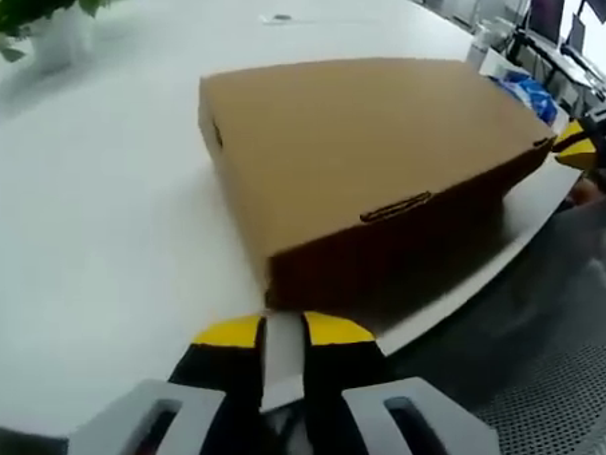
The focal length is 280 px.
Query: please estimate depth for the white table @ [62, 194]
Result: The depth is 8.4 in.
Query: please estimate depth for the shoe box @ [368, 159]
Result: The depth is 5.5 in.
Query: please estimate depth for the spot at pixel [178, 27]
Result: The depth is 17.1 in.
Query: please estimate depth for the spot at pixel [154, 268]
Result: The depth is 7.8 in.
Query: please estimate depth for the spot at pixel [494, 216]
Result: The depth is 10.4 in.
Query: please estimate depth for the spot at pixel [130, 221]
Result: The depth is 8.4 in.
